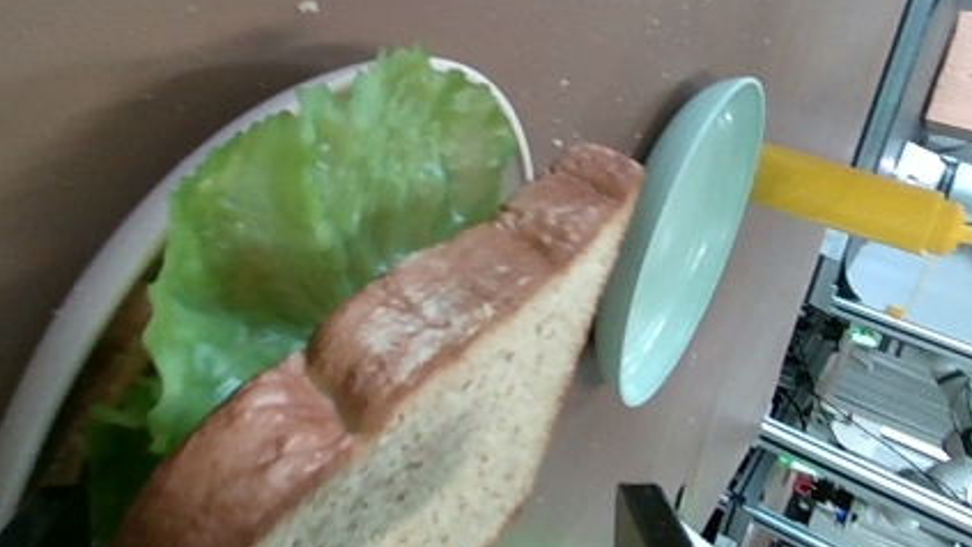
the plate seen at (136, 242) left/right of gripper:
left
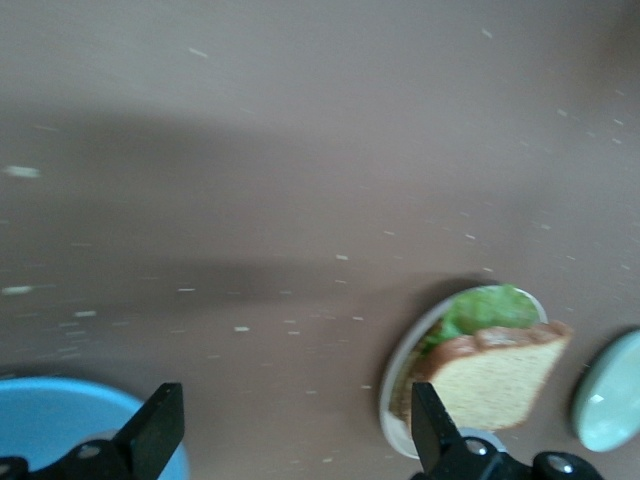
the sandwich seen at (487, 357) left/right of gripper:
right
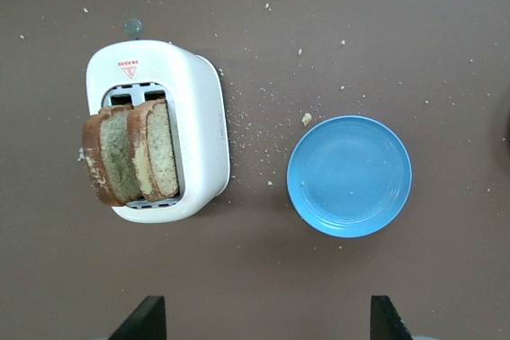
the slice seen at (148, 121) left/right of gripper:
left
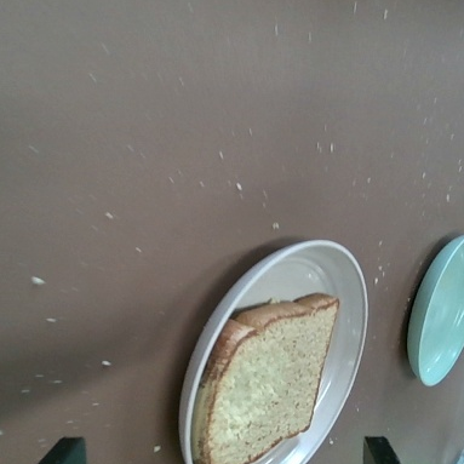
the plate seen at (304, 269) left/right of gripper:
right
